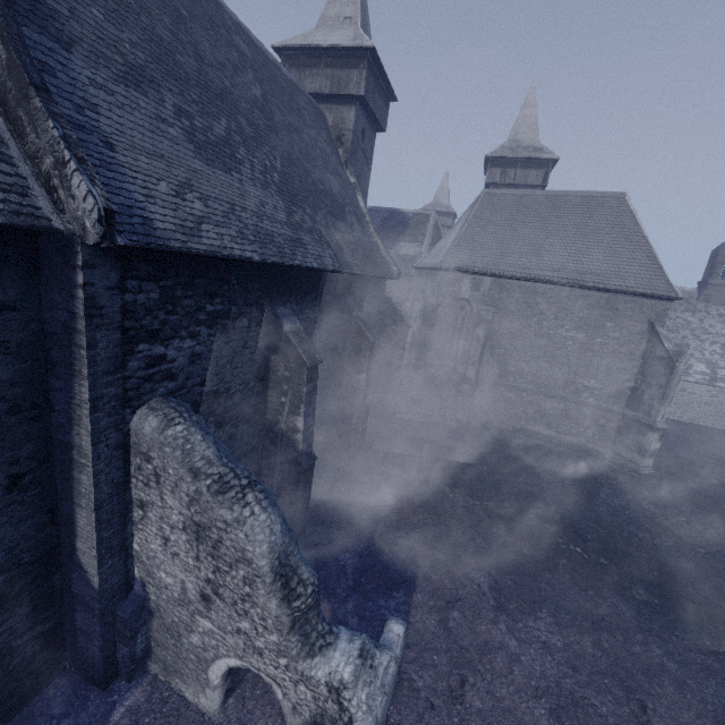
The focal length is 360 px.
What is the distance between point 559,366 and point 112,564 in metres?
17.8

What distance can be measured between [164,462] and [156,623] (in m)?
3.00

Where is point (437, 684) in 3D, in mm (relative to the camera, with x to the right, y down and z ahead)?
(1360, 5817, 6543)

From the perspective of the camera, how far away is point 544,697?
6.58 metres

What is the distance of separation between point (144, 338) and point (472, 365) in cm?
1538

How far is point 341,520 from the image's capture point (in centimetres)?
1045

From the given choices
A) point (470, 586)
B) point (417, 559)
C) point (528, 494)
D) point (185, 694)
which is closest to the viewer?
point (185, 694)

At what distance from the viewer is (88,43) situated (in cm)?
505

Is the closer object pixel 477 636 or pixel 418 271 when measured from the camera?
pixel 477 636

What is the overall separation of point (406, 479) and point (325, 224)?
9040mm

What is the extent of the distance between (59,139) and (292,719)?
7.57 m

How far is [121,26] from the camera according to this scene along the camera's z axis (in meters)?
5.77

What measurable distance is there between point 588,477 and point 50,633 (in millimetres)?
17090

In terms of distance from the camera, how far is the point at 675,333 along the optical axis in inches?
1040

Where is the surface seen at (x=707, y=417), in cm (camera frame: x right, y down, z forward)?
(2330, 371, 2448)

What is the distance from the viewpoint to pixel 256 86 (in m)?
9.84

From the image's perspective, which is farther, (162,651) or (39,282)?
(162,651)

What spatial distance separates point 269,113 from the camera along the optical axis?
10.0 metres

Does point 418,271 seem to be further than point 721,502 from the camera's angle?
Yes

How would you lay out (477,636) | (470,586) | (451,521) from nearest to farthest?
1. (477,636)
2. (470,586)
3. (451,521)

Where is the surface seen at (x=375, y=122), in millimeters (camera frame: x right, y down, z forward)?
(616, -11329, 17141)

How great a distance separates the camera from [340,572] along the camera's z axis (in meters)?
8.66

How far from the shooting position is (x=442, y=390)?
19.9m
